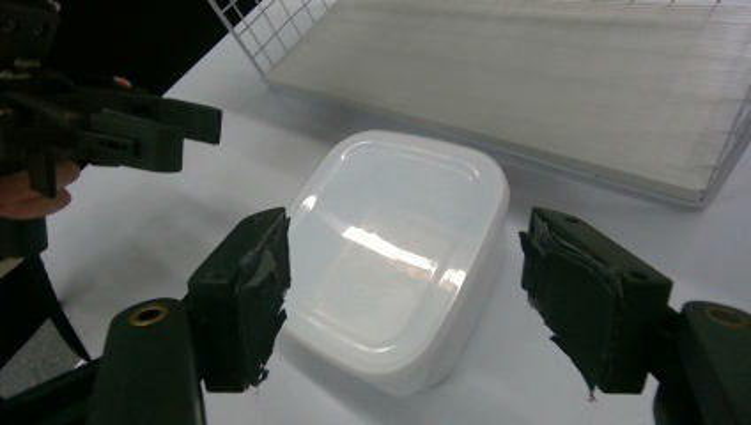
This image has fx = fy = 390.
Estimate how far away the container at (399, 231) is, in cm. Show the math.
True size ≈ 12.6 cm
Edge pixels: (333, 364), (444, 142)
Size in pixels = sqrt((444 - 333)^2 + (364 - 142)^2) = 248 px
Distance = focal length * true size / size in pixels = 390 * 12.6 / 248 = 19.8 cm
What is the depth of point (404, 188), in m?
0.20
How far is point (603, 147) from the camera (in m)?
0.23
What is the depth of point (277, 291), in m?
0.09
